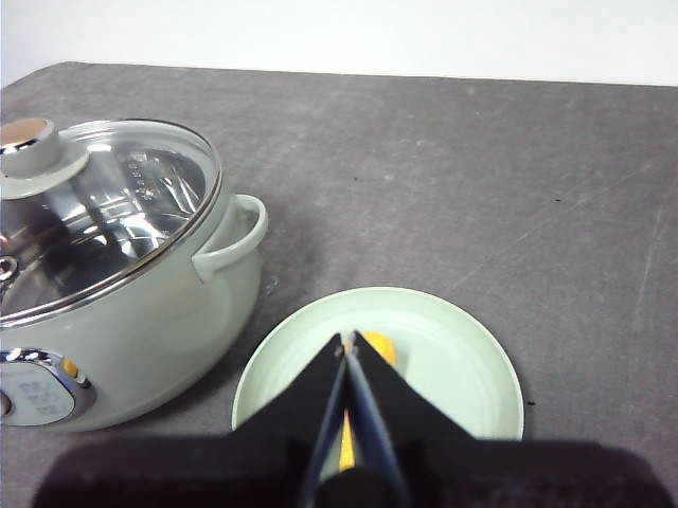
### Does the gap between the lens and the spot at [207, 144] exceed 30 centimetres? Write 1 for yes and 0 for no.
1

### If I'm looking through this camera, how far away is the spot at [144, 220]?
Close to 46.5 centimetres.

### I'd like the distance from the camera to the spot at [248, 74].
It's roughly 85.3 centimetres from the lens.

### Quick one: depth of the spot at [117, 16]?
The depth is 90.2 centimetres.

